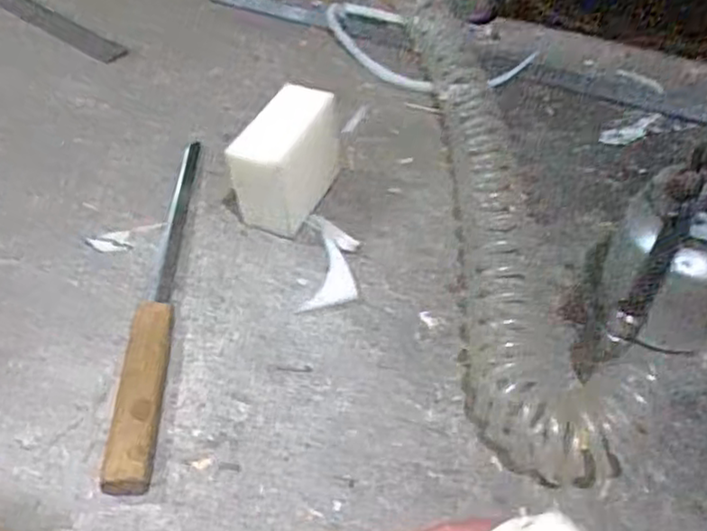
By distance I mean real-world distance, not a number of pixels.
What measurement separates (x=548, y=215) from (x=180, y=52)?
2.314ft

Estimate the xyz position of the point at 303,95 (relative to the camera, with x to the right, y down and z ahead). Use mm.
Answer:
(-47, -159, 667)

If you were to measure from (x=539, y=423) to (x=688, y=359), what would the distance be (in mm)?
144

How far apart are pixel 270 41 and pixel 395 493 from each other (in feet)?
2.361

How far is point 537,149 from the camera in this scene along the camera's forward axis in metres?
0.774

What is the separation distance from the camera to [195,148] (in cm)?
75.6

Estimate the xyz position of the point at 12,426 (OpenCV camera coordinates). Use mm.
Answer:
(-260, 123, 539)

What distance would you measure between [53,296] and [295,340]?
0.758 ft

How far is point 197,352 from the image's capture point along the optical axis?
58.7cm

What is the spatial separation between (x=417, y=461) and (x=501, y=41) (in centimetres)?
60.0

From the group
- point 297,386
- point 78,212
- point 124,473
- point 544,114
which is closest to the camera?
point 124,473

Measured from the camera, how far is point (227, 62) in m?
1.099

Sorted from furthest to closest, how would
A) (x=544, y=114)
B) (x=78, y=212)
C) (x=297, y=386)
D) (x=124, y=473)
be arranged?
(x=544, y=114)
(x=78, y=212)
(x=297, y=386)
(x=124, y=473)

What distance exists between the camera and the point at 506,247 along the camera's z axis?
659 millimetres

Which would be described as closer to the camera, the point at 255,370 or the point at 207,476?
the point at 207,476

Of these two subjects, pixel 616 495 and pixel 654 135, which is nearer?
pixel 616 495

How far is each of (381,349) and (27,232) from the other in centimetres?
37.7

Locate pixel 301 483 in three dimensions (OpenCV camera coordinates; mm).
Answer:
(-37, 154, 505)

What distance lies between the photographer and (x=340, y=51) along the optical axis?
92.0cm

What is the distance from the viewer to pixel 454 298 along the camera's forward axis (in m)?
0.619

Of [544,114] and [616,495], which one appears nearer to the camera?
[616,495]

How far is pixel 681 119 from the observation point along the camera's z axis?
77.2 centimetres

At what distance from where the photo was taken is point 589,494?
503 millimetres
